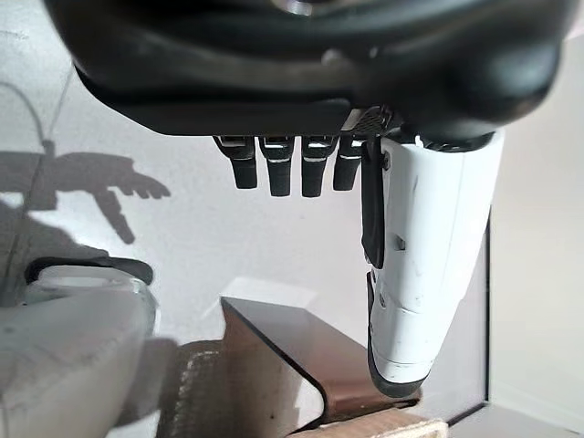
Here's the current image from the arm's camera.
Could you tell me how far apart the point at (445, 402) and the point at (166, 297) really are, in feet? No need to be exact.
Answer: About 4 ft
How far does the camera sit from the point at (166, 297), in feet? No need to be exact.
Answer: About 2 ft
What's the distance to the point at (557, 257) from the camera position, in feet? No need to be exact.
Answer: About 5 ft
Which one is more in the foreground, the point at (499, 272) or the point at (221, 266)?
Answer: The point at (221, 266)
Check: the point at (512, 389) nearer than 2.7 ft to camera? (Y/N)
Answer: N
